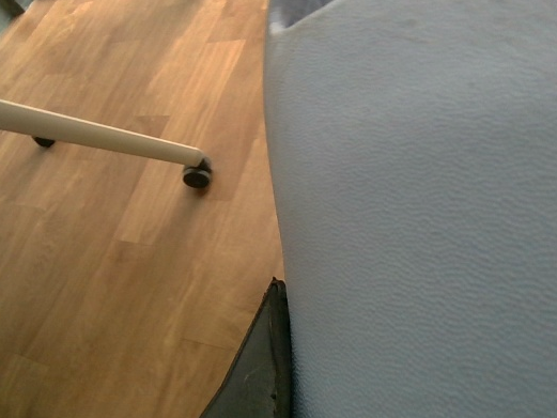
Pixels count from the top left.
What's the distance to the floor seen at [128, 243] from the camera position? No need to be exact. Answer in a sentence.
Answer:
Along the camera's viewing axis, the floor seen at [128, 243] is 76 centimetres out.
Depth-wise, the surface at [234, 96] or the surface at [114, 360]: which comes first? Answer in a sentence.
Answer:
Depth-wise, of the surface at [234, 96] and the surface at [114, 360], the nearer is the surface at [114, 360].
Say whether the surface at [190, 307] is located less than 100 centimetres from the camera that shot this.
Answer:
Yep.
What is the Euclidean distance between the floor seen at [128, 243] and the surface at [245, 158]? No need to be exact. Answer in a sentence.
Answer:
Measured in 3D, the distance from the floor seen at [128, 243] to the surface at [245, 158] is 26 centimetres.
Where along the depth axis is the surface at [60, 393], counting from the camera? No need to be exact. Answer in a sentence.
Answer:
Relative to the camera, the surface at [60, 393] sits at a depth of 65 centimetres.
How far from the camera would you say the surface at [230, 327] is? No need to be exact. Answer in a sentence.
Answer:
By my estimate, the surface at [230, 327] is 61 centimetres from the camera.
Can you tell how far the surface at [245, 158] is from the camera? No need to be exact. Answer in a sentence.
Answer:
The range from the camera to the surface at [245, 158] is 76 centimetres.
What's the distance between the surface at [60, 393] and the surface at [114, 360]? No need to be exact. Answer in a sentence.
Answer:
In the real scene, the surface at [60, 393] and the surface at [114, 360] are separated by 11 centimetres, point to point.
